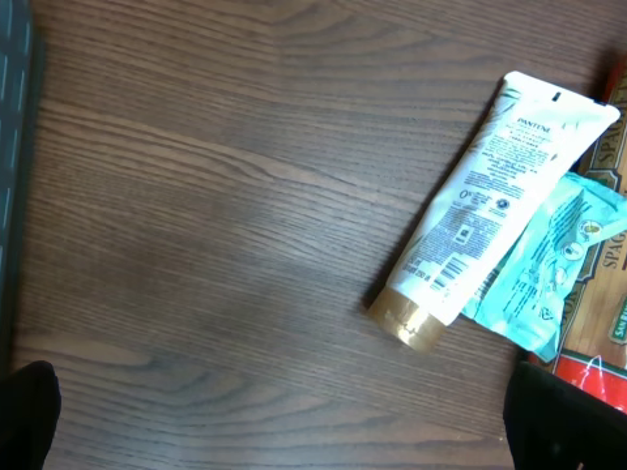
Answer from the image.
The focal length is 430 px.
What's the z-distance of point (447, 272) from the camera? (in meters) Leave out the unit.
0.280
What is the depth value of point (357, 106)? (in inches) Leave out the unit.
12.6
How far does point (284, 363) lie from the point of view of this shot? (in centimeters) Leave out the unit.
31.1
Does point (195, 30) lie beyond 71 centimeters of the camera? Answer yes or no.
no
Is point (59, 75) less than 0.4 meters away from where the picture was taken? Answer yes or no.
yes
